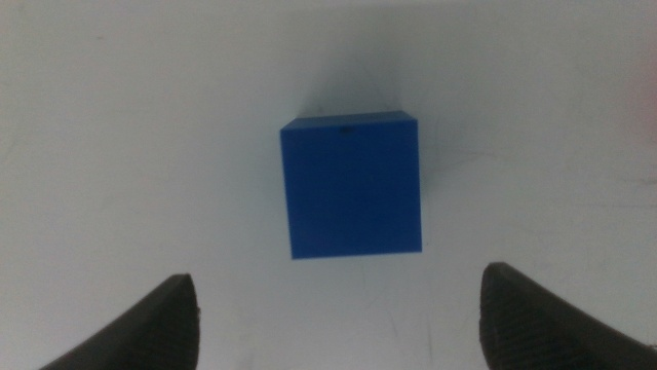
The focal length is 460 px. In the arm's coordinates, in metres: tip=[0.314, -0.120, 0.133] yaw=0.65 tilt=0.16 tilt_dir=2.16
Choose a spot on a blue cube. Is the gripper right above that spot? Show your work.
Blue cube: pixel (351, 185)
Going straight down, the gripper lands at: (337, 239)
Error right in the image ≈ 0.006 m
Error up in the image ≈ 0.021 m
Image right, in the arm's axes = (cos(yaw), sin(yaw)) = (cos(0.65), sin(0.65)) = (0.796, 0.605)
Image up, in the arm's axes = (-sin(yaw), cos(yaw)) = (-0.605, 0.796)
Move = error right · image right + error up · image up = 0.006 · (0.796, 0.605) + 0.021 · (-0.605, 0.796) = (-0.008, 0.020) m
Goal = tip + move = (0.314, -0.120) + (-0.008, 0.020) = (0.306, -0.100) m
Length of the move = √((-0.008)² + 0.020²) = 0.022 m
Lined up (within 0.02 m)? 0.022 ≥ 0.02, so no
